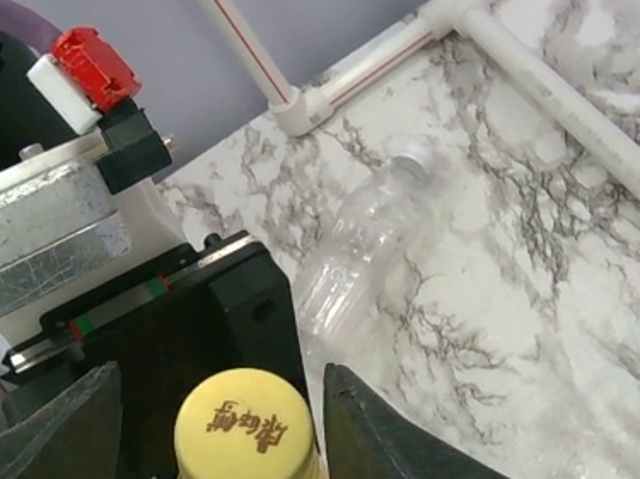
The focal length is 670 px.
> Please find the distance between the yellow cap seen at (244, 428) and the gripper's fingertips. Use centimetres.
1.4 cm
